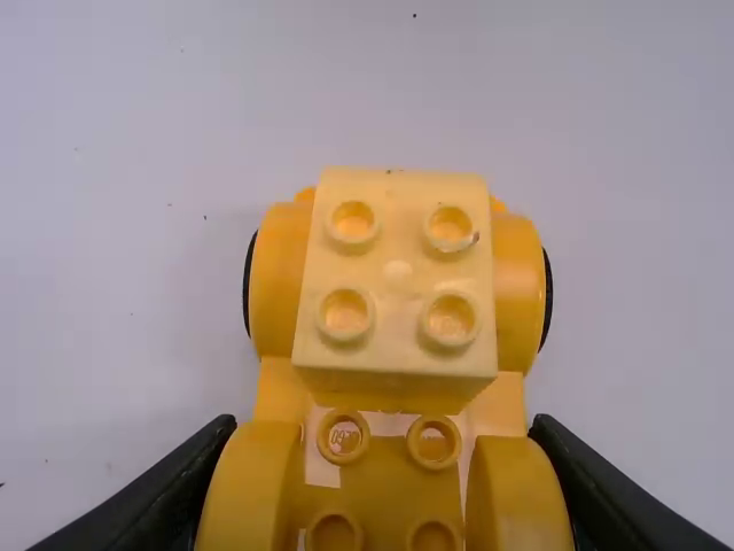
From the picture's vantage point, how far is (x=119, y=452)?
97 mm

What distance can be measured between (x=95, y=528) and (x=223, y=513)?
1.7 cm

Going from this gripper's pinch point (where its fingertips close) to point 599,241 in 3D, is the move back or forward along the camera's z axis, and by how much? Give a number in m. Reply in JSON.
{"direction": "forward", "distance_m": 0.024}

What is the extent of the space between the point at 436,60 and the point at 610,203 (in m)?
0.070

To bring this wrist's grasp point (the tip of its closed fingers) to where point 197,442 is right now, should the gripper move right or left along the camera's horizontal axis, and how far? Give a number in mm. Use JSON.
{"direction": "left", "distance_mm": 32}

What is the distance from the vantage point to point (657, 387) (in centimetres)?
10.5

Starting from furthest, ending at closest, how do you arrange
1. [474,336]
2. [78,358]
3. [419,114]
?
[419,114] → [78,358] → [474,336]

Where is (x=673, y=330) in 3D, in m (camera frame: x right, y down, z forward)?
(0.074, 0.012, 0.110)

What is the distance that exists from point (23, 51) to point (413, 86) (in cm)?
12.5

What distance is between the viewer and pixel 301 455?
7.9 cm

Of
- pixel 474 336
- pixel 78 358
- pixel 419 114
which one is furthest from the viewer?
pixel 419 114

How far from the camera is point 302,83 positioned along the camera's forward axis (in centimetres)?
13.9

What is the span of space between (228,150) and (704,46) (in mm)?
158

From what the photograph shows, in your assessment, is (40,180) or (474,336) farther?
(40,180)

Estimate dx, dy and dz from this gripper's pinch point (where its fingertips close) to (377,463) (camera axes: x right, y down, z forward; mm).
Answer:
(0, -2, -16)

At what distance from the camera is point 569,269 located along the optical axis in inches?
4.56

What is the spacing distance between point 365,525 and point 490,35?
14.8 cm

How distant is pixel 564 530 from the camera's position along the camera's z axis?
0.066 metres

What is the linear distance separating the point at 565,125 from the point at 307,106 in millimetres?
78

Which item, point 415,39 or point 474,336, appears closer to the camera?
point 474,336

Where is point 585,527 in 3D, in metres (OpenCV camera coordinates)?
(0.031, 0.037, 0.067)

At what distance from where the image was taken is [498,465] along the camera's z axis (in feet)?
0.237

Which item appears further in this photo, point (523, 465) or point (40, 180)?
point (40, 180)

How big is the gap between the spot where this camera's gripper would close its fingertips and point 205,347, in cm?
4.7

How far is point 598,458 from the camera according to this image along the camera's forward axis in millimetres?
73

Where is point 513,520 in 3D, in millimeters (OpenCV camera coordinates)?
(20, 35, 65)

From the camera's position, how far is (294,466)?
75 millimetres
